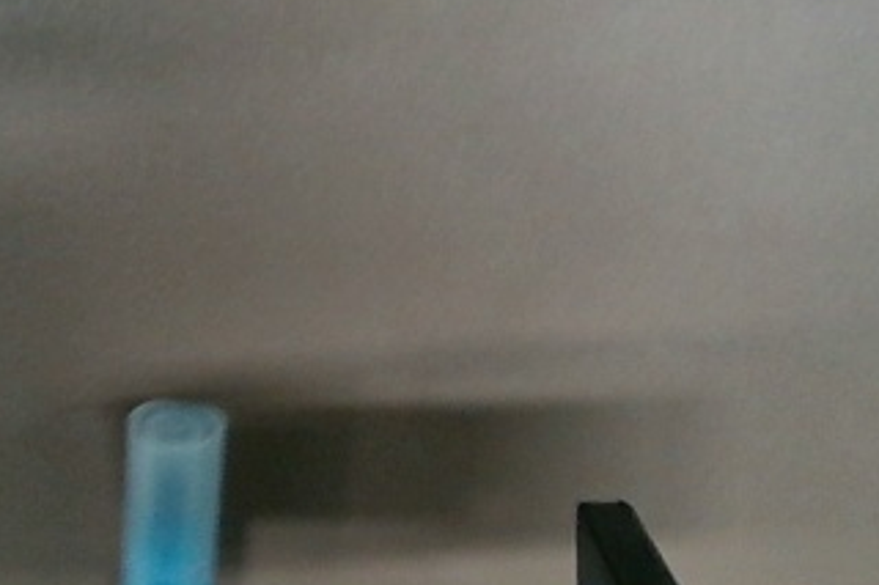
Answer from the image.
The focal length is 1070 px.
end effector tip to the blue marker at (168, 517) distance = 0.02 m
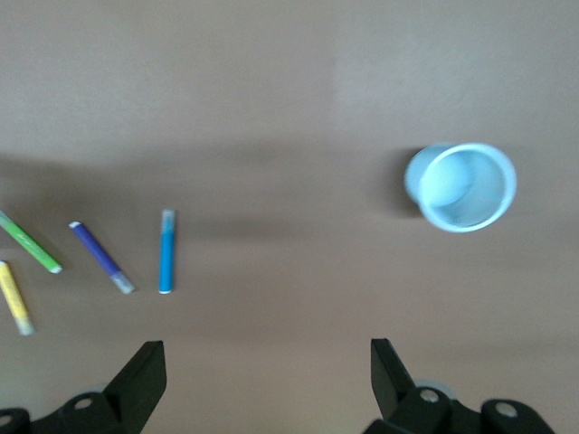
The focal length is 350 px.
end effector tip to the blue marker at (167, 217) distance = 0.38 m
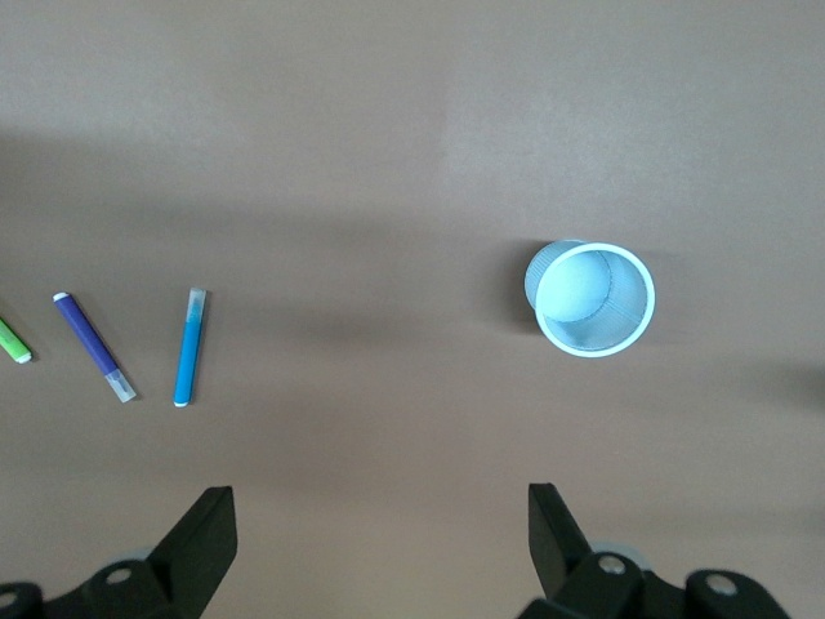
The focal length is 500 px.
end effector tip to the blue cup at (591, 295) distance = 0.37 m
